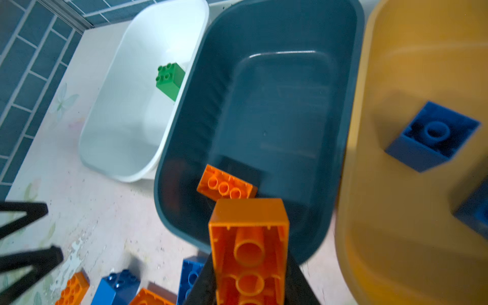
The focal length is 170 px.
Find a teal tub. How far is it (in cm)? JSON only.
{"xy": [277, 110], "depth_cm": 21.6}
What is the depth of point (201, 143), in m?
0.218
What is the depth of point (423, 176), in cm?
15.1
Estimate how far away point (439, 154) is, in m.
0.122
